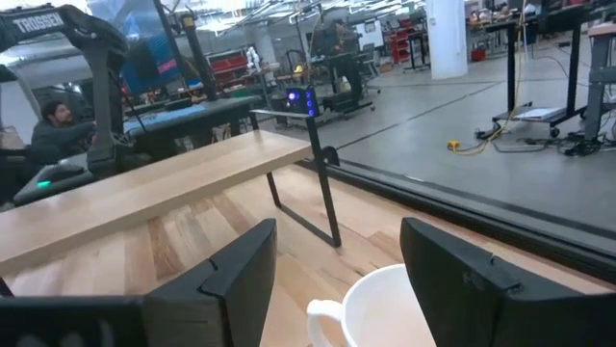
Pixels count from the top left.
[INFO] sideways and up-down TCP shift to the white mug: 40 millimeters to the right / 116 millimeters down
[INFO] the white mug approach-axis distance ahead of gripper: 77 millimeters
